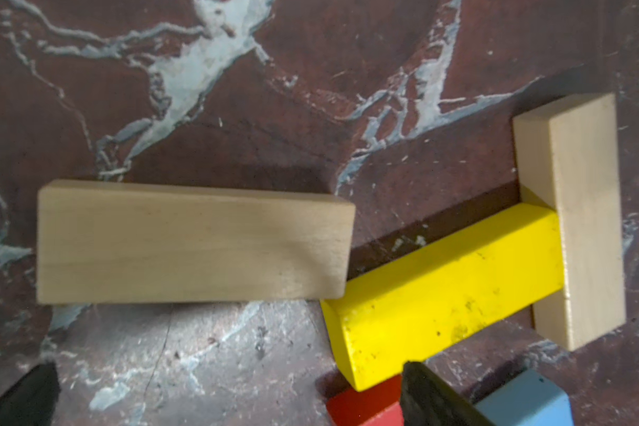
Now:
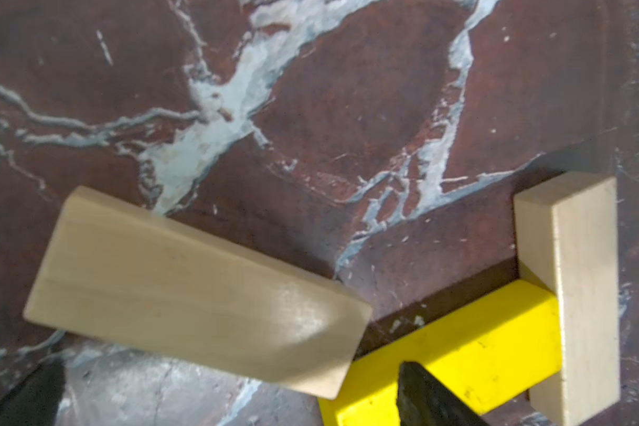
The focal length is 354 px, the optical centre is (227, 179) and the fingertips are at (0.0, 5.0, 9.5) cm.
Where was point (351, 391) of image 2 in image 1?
[354, 296]
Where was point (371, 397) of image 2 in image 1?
[373, 301]
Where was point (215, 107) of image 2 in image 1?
[218, 23]
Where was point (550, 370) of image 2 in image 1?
[553, 286]
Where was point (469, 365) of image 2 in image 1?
[469, 276]
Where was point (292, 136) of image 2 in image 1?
[292, 52]
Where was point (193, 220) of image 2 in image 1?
[199, 132]
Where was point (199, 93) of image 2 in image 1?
[203, 9]
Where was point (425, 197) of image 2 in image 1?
[424, 117]
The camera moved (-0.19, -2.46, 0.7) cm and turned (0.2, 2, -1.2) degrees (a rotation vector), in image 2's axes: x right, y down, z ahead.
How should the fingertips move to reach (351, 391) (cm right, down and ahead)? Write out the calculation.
Match in image 1: (354, 296)
Lens distortion: small
Without the rotation = (354, 296) rotated by (-0.2, -2, 1.2) degrees = (338, 298)
Shift in y = 298 − 391 = -93 px
Pixels from centre = 298 − 179 = 119 px
Depth = (focal length × move down − pixels from centre × move ahead) / shift = (354 × (-2.46) − 119 × 0.7) / (-93) = (-870.84 − 83.3) / (-93) = -954.14 / (-93) = 10.3 cm
Right of the camera ≈ 3.6 cm
Down from the camera ≈ 5.8 cm
Offset = (right, down, depth) − fingertips = (3.6, 5.8, 10.3) − (0.0, 5.0, 9.5) = (3.6, 0.8, 0.8) cm
Would the fingertips close on that exact spot? maybe
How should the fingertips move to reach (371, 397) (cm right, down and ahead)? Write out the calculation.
Match in image 1: (373, 301)
Lens distortion: small
Without the rotation = (373, 301) rotated by (-0.2, -2, 1.2) degrees = (356, 304)
Shift in y = 304 − 397 = -93 px
Pixels from centre = 304 − 179 = 125 px
Depth = (focal length × move down − pixels from centre × move ahead) / shift = (354 × (-2.46) − 125 × 0.7) / (-93) = (-870.84 − 87.5) / (-93) = -958.34 / (-93) = 10.3 cm
Right of the camera ≈ 4.2 cm
Down from the camera ≈ 6.0 cm
Offset = (right, down, depth) − fingertips = (4.2, 6.0, 10.3) − (0.0, 5.0, 9.5) = (4.2, 1.0, 0.8) cm
Would the fingertips close on that exact spot? maybe
